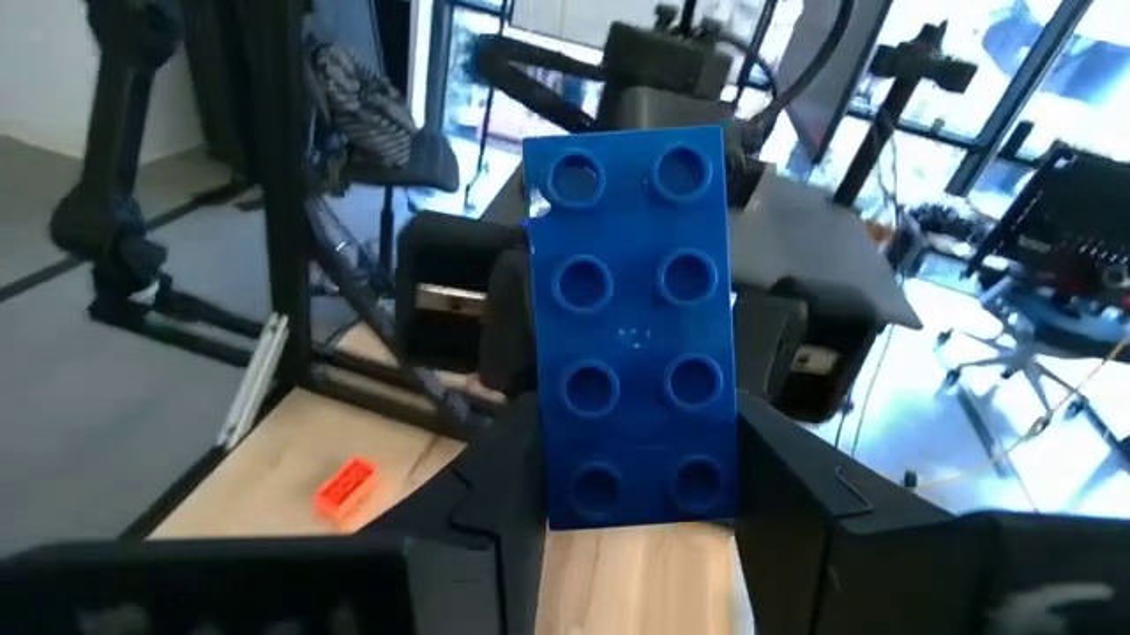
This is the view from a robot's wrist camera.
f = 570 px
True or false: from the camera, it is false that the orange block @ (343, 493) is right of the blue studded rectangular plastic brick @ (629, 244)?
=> True
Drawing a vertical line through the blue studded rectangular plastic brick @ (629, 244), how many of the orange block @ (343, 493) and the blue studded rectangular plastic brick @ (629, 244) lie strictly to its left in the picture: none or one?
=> One
